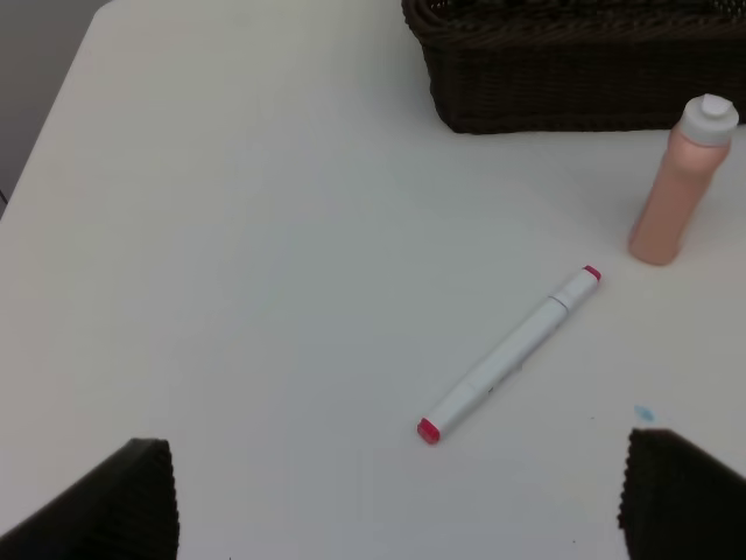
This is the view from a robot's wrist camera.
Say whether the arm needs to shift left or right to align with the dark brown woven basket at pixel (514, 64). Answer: right
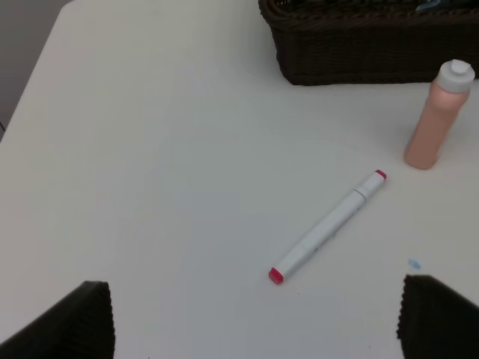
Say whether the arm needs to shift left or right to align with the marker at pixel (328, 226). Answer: right
